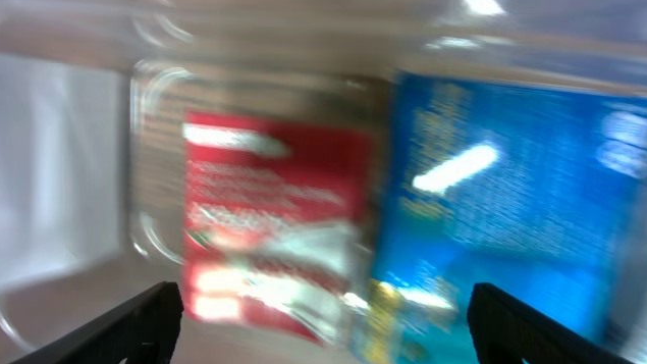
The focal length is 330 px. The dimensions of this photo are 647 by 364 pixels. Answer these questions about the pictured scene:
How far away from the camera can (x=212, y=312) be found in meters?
0.140

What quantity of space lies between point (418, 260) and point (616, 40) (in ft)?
0.374

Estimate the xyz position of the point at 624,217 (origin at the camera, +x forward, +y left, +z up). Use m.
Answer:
(0.103, -0.093, -0.011)

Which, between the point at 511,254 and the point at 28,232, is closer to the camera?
the point at 511,254

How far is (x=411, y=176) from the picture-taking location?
0.374ft

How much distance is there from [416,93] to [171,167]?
128 millimetres

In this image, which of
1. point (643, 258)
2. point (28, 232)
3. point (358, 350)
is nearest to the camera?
point (643, 258)

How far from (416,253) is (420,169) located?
30 mm

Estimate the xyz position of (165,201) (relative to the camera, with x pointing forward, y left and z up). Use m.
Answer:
(0.176, 0.085, -0.010)

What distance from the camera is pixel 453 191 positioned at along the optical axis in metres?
0.111

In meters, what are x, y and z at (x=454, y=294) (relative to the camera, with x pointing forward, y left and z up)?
(0.119, -0.047, -0.040)

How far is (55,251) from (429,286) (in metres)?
0.214

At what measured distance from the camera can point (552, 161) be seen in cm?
10.4

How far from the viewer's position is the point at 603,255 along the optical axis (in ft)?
0.348

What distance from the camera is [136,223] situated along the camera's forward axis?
0.182 m

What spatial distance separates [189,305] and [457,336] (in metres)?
0.109

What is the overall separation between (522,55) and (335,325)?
13.2 cm

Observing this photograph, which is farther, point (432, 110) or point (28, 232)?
point (28, 232)

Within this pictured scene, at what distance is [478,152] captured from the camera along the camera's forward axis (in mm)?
108

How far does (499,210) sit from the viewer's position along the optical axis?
0.110m

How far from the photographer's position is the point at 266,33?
0.150 meters

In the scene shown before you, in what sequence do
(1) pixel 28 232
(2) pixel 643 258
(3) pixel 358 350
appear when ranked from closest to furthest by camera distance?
(2) pixel 643 258 < (3) pixel 358 350 < (1) pixel 28 232

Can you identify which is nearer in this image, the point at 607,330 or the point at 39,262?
the point at 607,330
